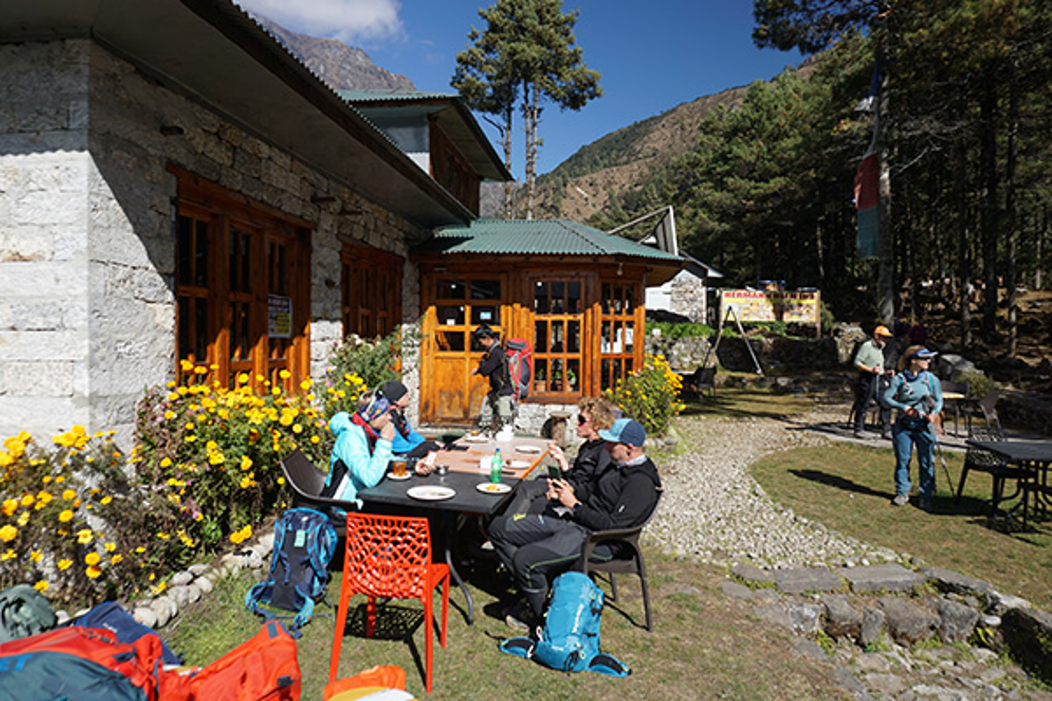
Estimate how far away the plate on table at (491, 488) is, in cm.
400.6
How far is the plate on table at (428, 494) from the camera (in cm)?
382.8
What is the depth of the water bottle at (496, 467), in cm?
427.5
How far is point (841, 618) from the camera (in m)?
3.992
